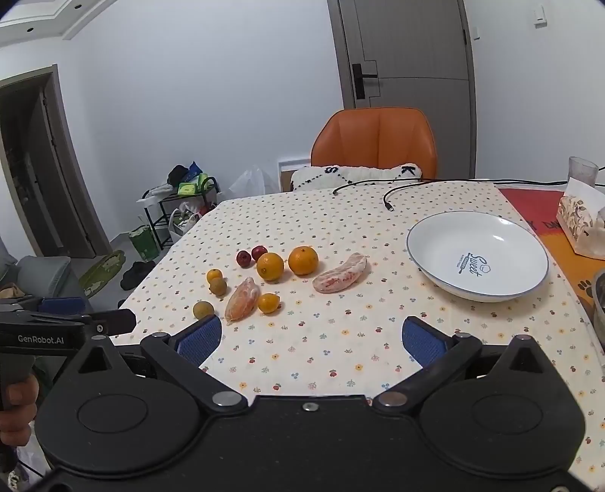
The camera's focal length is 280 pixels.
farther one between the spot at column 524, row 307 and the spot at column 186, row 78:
The spot at column 186, row 78.
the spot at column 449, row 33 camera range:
4.0 feet.
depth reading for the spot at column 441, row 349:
0.3 feet.
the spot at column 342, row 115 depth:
3.3 feet.
